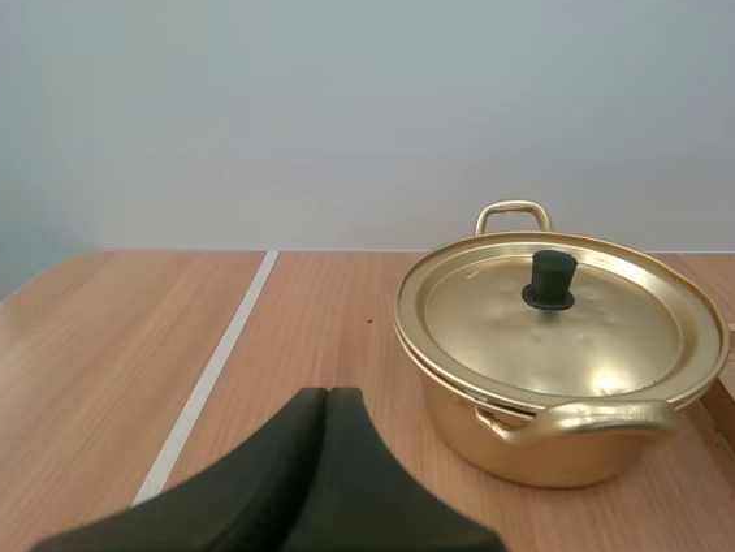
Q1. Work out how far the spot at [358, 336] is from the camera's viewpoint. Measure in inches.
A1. 14.8

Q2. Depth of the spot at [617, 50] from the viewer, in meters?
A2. 0.380

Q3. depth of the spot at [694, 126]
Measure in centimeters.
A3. 40.5

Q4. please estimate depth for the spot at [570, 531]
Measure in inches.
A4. 9.2

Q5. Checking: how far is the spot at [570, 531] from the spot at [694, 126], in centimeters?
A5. 34.5

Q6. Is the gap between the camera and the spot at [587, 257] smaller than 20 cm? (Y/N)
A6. N

